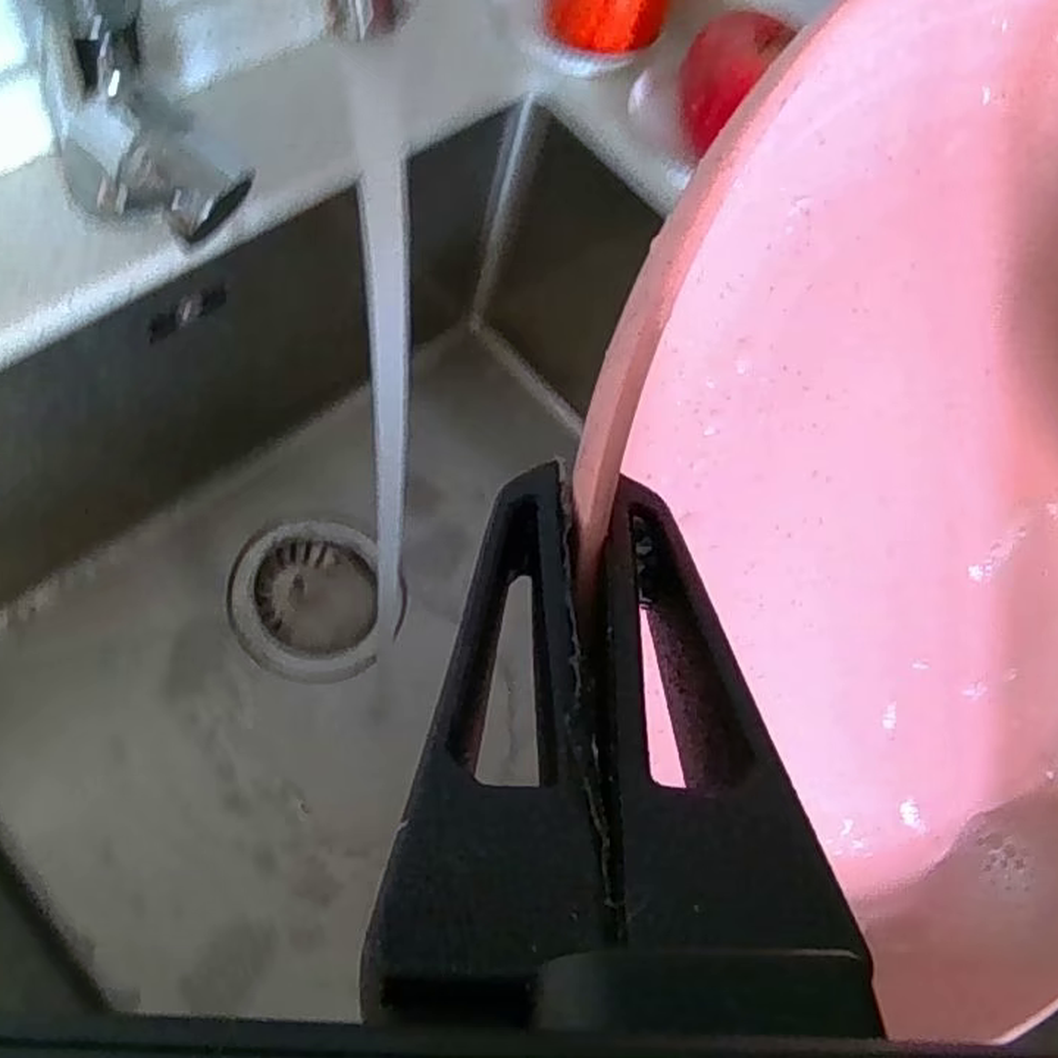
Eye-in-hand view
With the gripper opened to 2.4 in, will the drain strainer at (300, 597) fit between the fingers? no
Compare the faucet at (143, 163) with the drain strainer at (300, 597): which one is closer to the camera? the faucet
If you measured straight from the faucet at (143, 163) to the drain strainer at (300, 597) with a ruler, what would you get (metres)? 0.311 m
